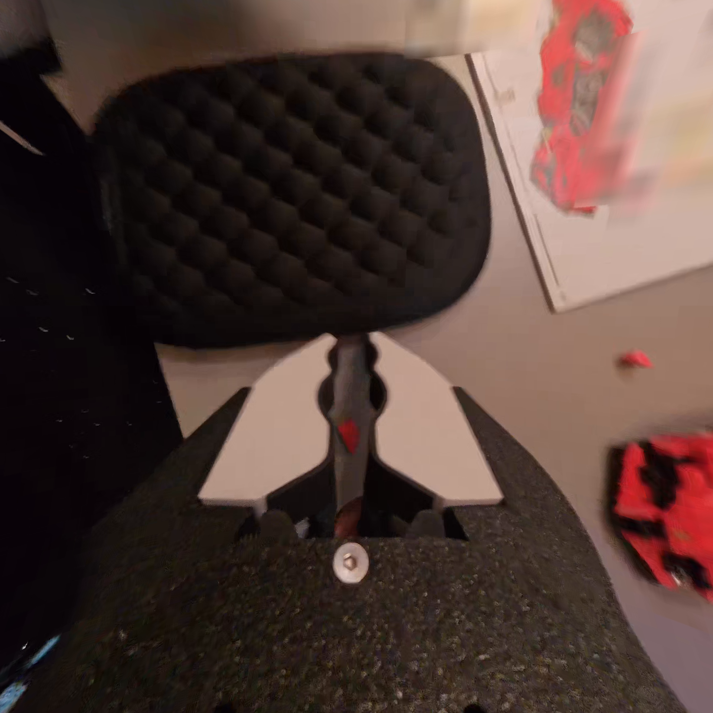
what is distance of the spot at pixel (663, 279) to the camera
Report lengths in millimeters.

147 mm.

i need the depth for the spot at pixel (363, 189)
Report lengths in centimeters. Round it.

13 cm.

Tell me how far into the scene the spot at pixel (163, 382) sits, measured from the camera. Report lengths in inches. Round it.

6 in.

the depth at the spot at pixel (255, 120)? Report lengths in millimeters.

131 mm.

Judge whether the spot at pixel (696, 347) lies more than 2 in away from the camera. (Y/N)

Y.

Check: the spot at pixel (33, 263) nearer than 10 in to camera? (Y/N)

Y.

